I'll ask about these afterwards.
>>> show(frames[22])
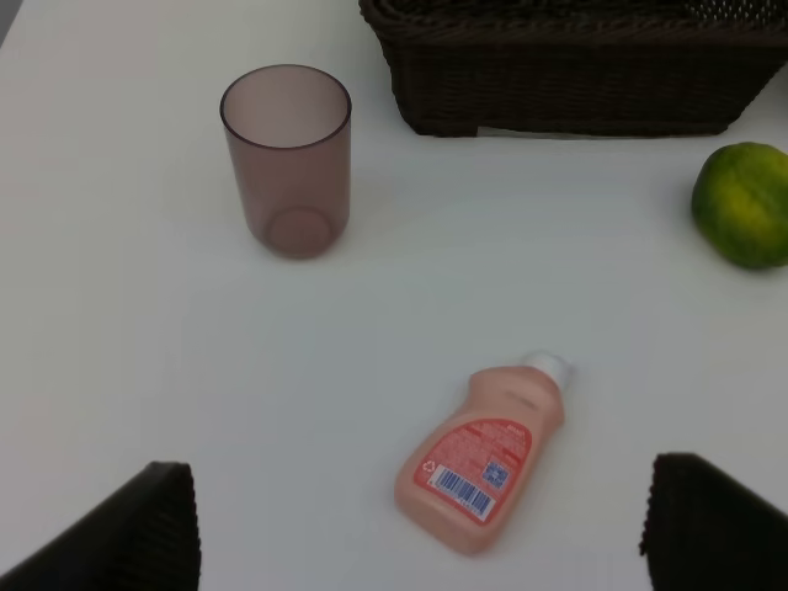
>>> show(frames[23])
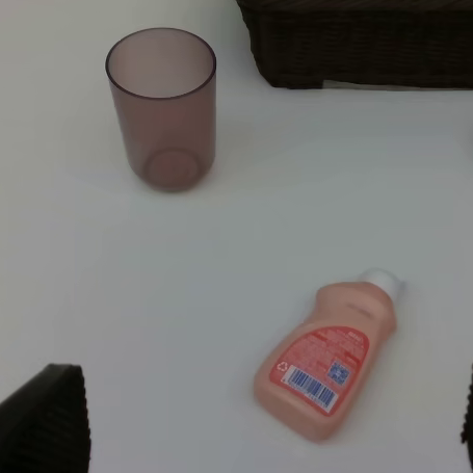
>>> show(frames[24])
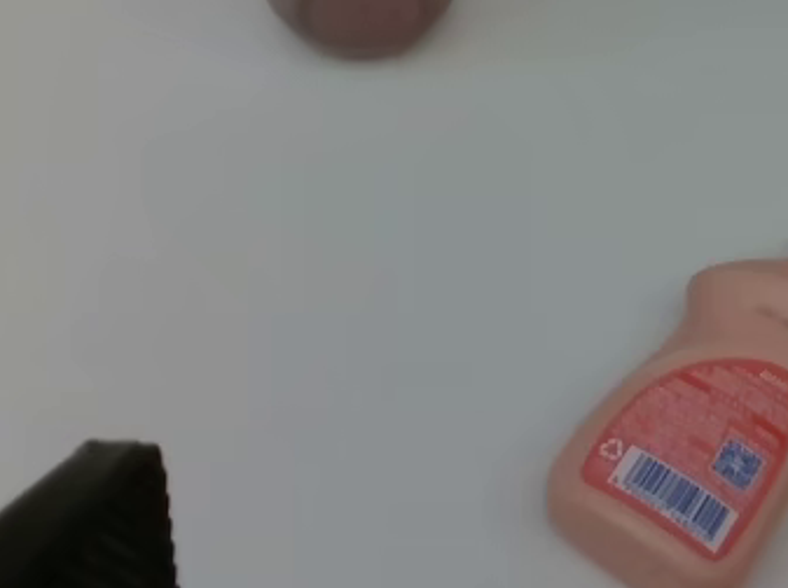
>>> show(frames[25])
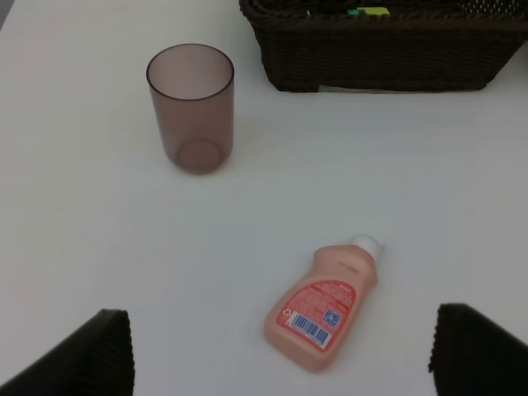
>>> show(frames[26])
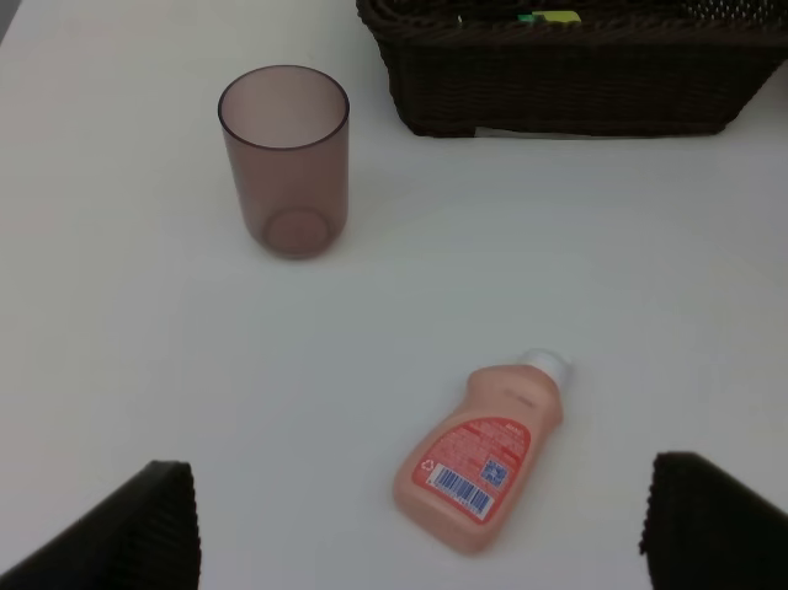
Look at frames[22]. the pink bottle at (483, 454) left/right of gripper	Right
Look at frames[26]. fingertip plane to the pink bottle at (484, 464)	197 mm
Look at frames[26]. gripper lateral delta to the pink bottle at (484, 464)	Right by 38 mm
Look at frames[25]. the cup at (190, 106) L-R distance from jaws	Left by 61 mm
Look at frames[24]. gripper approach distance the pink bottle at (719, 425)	203 mm
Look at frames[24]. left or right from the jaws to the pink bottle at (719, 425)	Right
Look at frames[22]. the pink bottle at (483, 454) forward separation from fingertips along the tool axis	201 mm
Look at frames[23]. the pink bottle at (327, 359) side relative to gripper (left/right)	Right
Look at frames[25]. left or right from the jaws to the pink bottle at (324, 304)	Right
